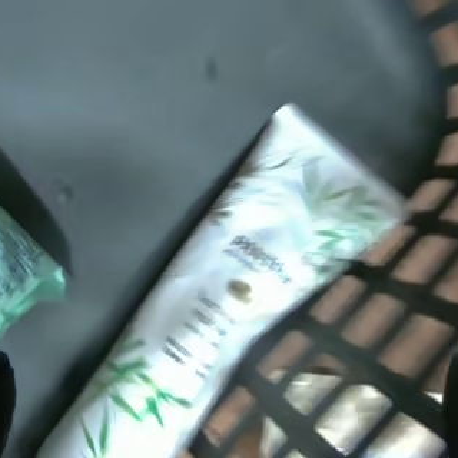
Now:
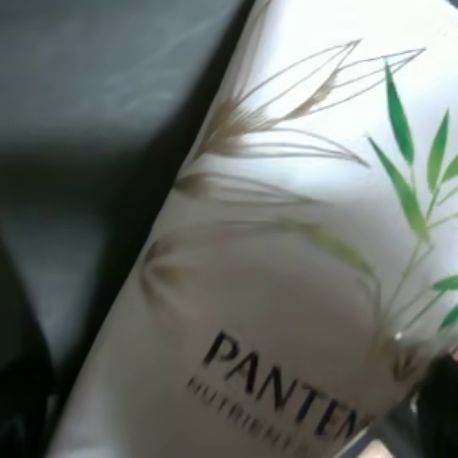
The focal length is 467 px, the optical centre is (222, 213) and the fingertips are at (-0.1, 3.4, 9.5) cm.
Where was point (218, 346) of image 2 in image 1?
[236, 239]
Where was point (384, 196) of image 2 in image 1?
[301, 200]
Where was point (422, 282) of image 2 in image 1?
[314, 230]
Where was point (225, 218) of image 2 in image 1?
[246, 197]
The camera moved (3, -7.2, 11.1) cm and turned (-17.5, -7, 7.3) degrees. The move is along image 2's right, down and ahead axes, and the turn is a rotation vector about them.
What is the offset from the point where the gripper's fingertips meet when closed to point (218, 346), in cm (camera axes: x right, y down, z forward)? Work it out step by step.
Match in image 1: (236, 239)
Lens distortion: small
Without the rotation = (236, 239) rotated by (17.5, 7, -7.3) degrees = (289, 88)
Disparity in y = 88 - 346 = -258 px
Pixels from centre = 88 - 213 = -125 px
Depth = (focal length · move down - pixels from centre · move ahead) / disparity = (467 · (-7.2) - (-125) · 11.1) / (-258) = (-3362.4 - (-1387.5)) / (-258) = -1974.9 / (-258) = 7.7 cm
Right of the camera = (x - centre x) · depth / focal length = (218 - 222) · 7.7 / 467 = -0.1 cm
Down from the camera = (y - centre y) · depth / focal length = (346 - 213) · 7.7 / 467 = 2.2 cm
Offset = (right, down, depth) - fingertips = (-0.1, 2.2, 7.7) - (-0.1, 3.4, 9.5) = (0.0, -1.2, -1.8) cm
Between the fingers? no
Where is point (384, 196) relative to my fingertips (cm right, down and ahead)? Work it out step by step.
Match in image 1: (301, 200)
Lens distortion: small
Without the rotation = (301, 200) rotated by (17.5, 7, -7.3) degrees = (356, 34)
Disparity in y = 34 - 196 = -162 px
Pixels from centre = 34 - 213 = -179 px
Depth = (focal length · move down - pixels from centre · move ahead) / disparity = (467 · (-7.2) - (-179) · 11.1) / (-162) = (-3362.4 - (-1986.9)) / (-162) = -1375.5 / (-162) = 8.5 cm
Right of the camera = (x - centre x) · depth / focal length = (384 - 222) · 8.5 / 467 = 2.9 cm
Down from the camera = (y - centre y) · depth / focal length = (196 - 213) · 8.5 / 467 = -0.3 cm
Offset = (right, down, depth) - fingertips = (2.9, -0.3, 8.5) - (-0.1, 3.4, 9.5) = (3.0, -3.7, -1.0) cm
Between the fingers? no
